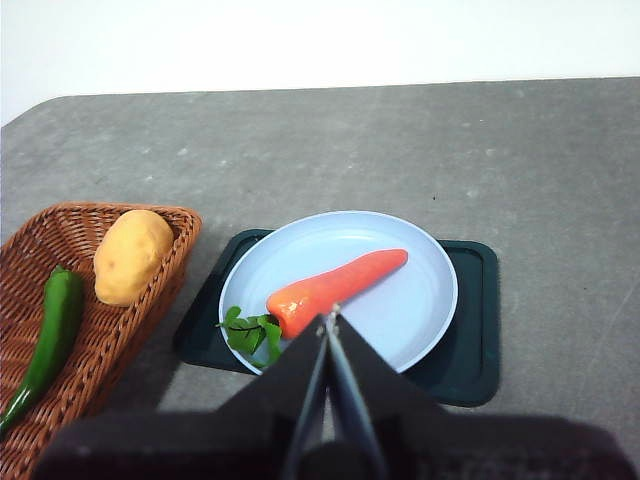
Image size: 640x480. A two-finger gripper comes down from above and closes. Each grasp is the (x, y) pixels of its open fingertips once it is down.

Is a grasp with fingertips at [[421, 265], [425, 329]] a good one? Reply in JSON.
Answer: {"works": false, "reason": "too_narrow"}

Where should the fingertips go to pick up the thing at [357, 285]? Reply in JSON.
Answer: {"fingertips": [[407, 273], [465, 264]]}

